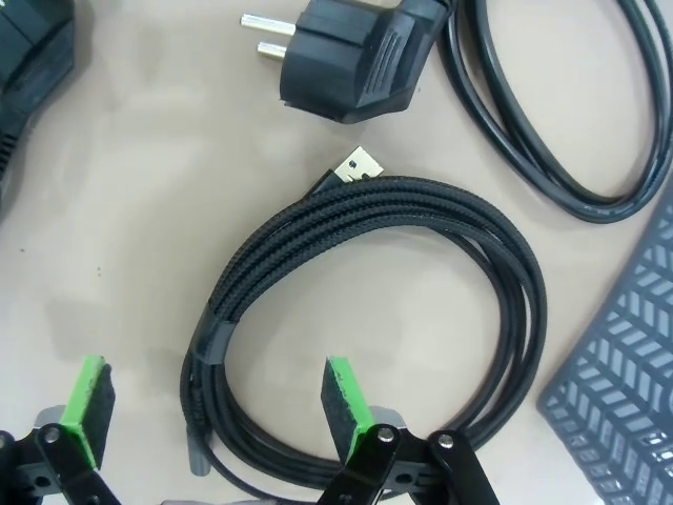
Let me know how far beyond the black two-pin power plug @ (352, 54) the grey basket @ (626, 363) sits along the viewing direction. (in centimeters)

Approx. 7.5cm

Which is further into the scene, the tan bench @ (127, 210) or the spot at (121, 420)?

The spot at (121, 420)

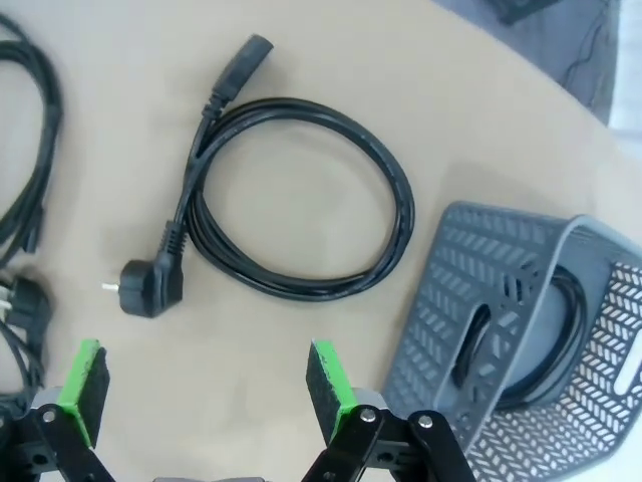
Let me know how far beyond the spot at (537, 161) the spot at (543, 58) sits along the viewing direction. (in centimeters)

Approx. 88.9cm

Which is further into the scene, the spot at (352, 207) or the spot at (217, 140)?

The spot at (352, 207)

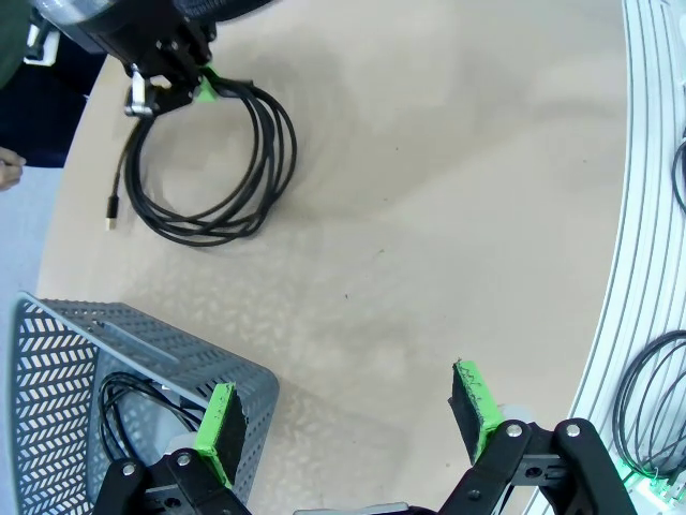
Which is further into the scene, the grey lattice basket @ (65, 366) or the spot at (35, 310)?

The grey lattice basket @ (65, 366)

